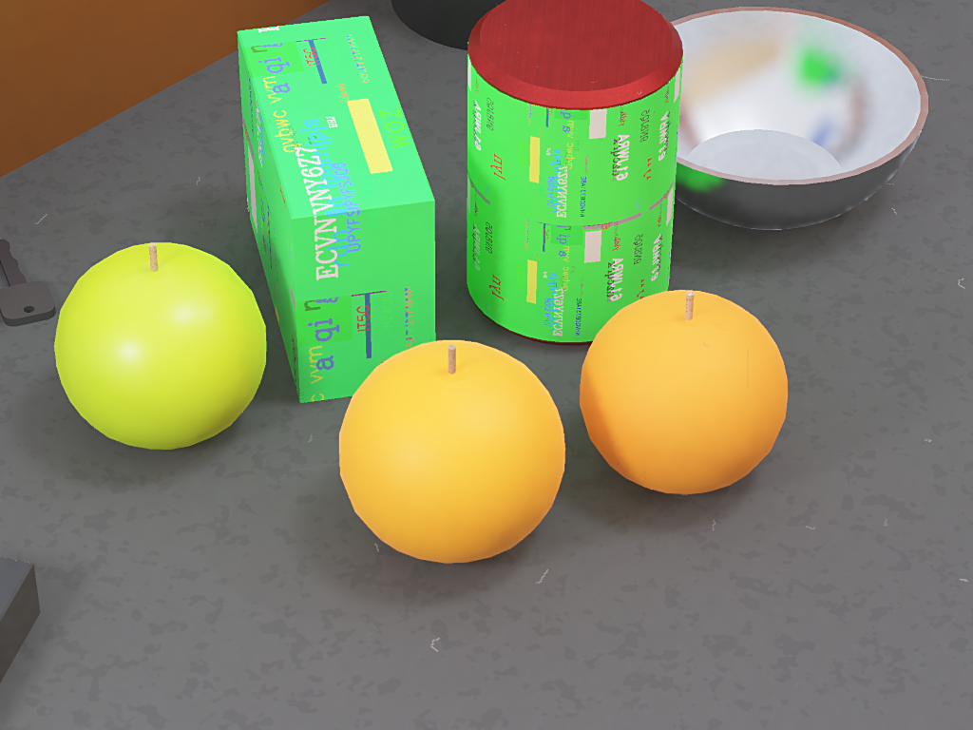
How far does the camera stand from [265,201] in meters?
0.987

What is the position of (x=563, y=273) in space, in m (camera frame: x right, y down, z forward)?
(0.027, -0.032, 0.968)

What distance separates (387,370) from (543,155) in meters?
0.102

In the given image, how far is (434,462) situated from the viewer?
0.863m

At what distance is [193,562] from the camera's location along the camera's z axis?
907 mm

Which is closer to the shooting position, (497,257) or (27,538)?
(27,538)

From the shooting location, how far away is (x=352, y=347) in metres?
0.957

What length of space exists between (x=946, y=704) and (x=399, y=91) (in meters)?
0.379

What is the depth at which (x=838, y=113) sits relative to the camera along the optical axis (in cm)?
108.1

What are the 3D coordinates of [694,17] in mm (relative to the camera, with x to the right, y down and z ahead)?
(81, -135, 1079)

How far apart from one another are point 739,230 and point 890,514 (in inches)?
6.37

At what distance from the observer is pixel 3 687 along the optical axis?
2.833 ft

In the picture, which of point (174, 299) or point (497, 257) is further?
point (497, 257)

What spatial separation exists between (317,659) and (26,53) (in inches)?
11.80

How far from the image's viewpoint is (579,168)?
93.9cm

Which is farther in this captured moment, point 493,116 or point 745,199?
point 745,199

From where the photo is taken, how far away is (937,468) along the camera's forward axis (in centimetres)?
94.5
